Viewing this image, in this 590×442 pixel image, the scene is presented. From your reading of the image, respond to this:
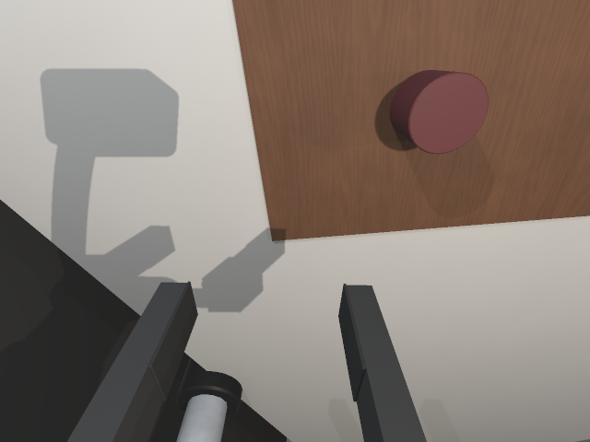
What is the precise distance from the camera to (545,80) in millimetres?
193

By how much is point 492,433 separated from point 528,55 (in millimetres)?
617

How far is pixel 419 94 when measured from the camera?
16.1cm

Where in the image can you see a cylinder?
(439, 110)

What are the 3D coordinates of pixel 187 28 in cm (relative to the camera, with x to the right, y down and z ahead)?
(-7.1, -12.7, 17.8)

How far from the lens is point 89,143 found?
21.6 cm

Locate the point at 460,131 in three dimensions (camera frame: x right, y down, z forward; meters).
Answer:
(0.106, -0.057, 0.172)

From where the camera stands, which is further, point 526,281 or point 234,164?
point 526,281

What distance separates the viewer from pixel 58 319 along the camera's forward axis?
0.380 meters

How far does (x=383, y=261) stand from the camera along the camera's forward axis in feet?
0.920

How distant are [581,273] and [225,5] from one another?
421 millimetres

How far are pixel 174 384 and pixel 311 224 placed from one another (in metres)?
0.463

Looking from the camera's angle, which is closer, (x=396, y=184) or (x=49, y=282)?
(x=396, y=184)

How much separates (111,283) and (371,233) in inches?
11.11

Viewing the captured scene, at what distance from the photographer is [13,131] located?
0.690 feet

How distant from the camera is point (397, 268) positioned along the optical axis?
286 millimetres

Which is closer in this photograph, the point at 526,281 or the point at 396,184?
the point at 396,184

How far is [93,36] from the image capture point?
17.9 cm
